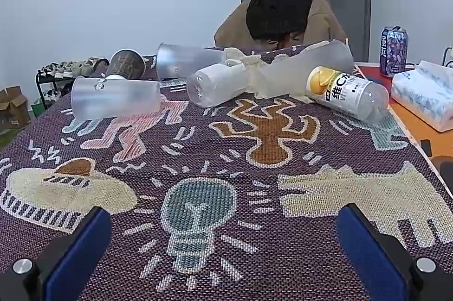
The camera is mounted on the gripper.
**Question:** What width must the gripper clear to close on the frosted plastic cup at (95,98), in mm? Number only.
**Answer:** 68

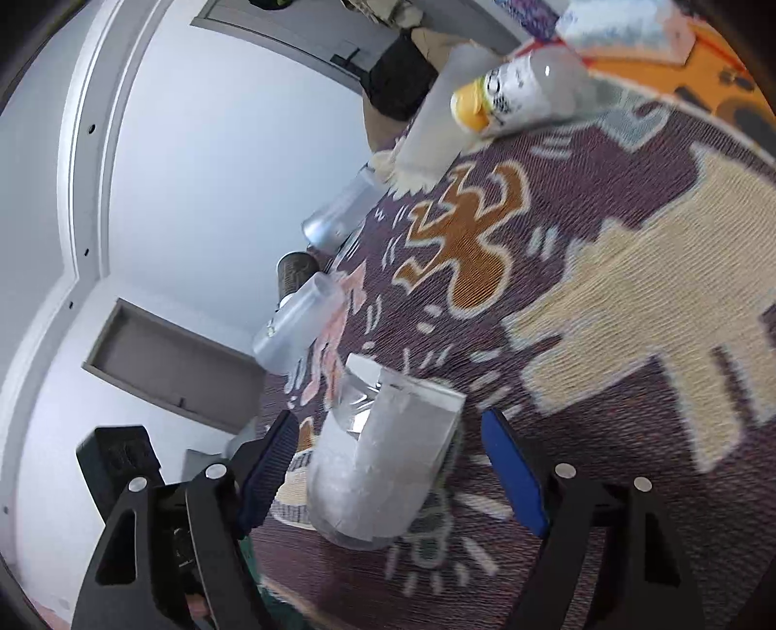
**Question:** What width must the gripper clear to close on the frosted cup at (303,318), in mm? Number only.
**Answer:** 68

